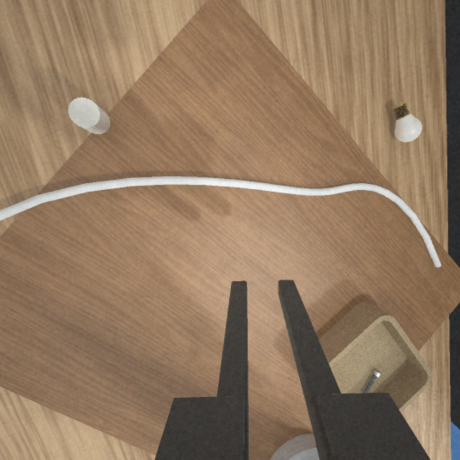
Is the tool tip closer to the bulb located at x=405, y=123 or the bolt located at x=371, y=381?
bulb

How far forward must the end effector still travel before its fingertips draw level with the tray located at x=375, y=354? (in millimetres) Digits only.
117

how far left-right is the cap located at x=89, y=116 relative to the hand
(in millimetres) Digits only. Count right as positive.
-119

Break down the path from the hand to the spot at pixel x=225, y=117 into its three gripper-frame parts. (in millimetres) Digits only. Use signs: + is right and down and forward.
-28, -113, 97

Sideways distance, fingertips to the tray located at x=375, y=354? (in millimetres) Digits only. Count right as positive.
145

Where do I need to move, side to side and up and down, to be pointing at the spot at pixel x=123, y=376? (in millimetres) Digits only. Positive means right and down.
-126, 123

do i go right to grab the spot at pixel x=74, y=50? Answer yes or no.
no

